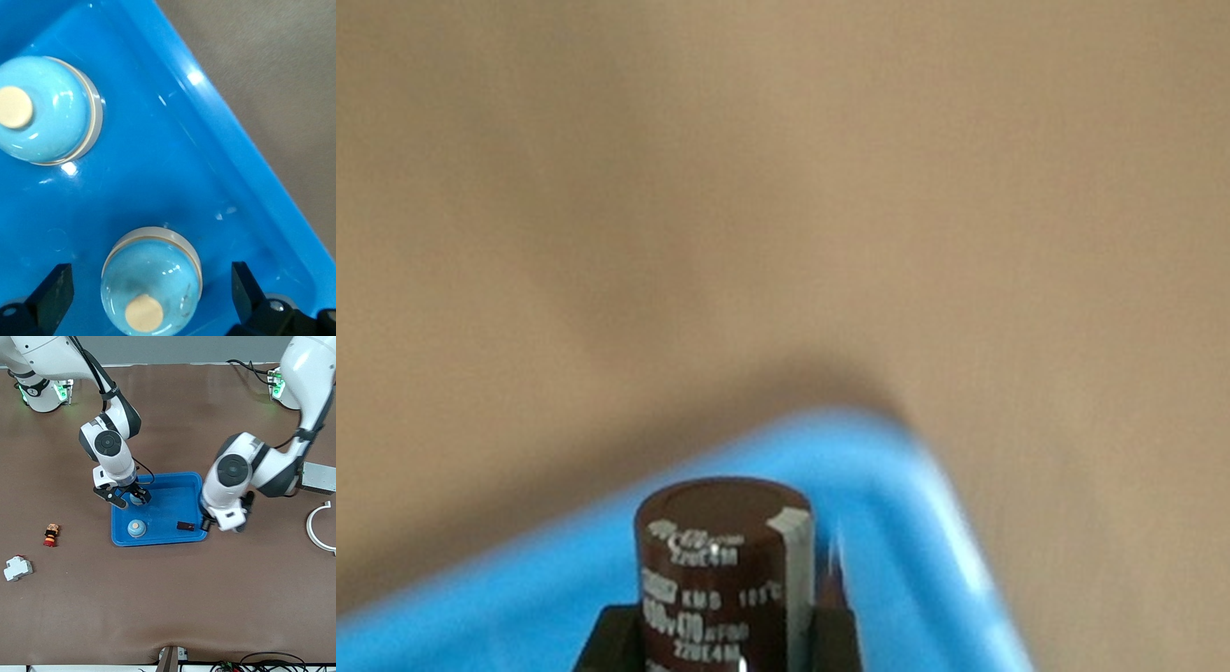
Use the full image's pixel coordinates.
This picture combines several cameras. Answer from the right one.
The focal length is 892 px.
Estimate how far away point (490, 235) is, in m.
0.270
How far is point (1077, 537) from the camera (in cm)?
28.4
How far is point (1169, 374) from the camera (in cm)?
27.3
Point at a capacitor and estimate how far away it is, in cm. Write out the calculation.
Pixel: (722, 640)
Edge pixels: (642, 639), (810, 638)
Apparent size = √((810 − 642)² + (639 − 638)²) = 168 px
Real size ≈ 2.7 cm
Depth = focal length × real size ÷ apparent size = 892 × 2.7 ÷ 168 = 14.3 cm
